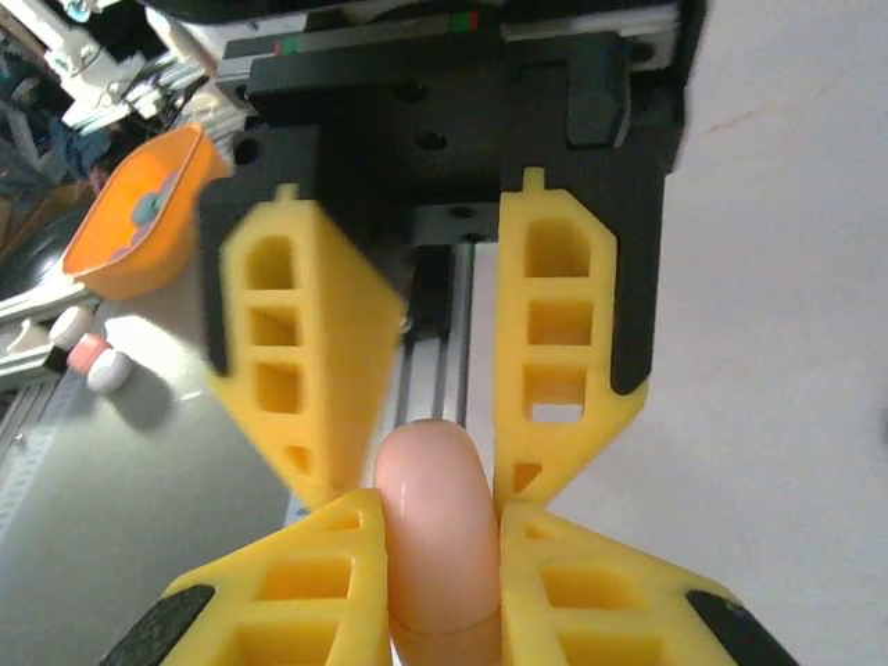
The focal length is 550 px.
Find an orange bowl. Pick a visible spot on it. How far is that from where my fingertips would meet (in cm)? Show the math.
Where the fingertips would meet: pixel (449, 527), depth ≈ 9.4 cm
Orange bowl: pixel (118, 269), depth ≈ 59.5 cm
Ahead = object depth - fingertip depth = 59.5 - 9.4 = 50.1 cm
Right of the fingertips ≈ -35.7 cm
Down from the fingertips ≈ -10.3 cm
Distance = sqrt(ahead^2 + right^2 + down^2) = sqrt(50.1^2 + (-35.7)^2 + (-10.3)^2) = 62.4 cm
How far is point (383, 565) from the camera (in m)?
0.068
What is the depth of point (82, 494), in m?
0.493
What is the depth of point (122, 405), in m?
0.543
